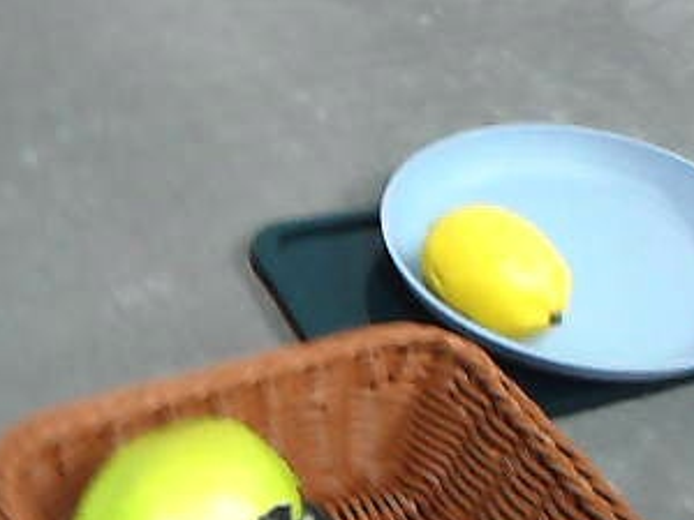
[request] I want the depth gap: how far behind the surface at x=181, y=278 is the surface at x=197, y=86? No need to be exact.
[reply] 15 cm
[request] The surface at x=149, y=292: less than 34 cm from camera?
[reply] nope
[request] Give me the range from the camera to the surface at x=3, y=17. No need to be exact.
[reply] 71 cm
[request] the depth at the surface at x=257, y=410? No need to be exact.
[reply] 39 cm
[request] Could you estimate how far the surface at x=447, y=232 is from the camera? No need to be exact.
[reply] 49 cm
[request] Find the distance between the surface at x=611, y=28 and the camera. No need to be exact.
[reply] 81 cm
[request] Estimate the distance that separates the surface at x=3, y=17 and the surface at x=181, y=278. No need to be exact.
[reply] 30 cm
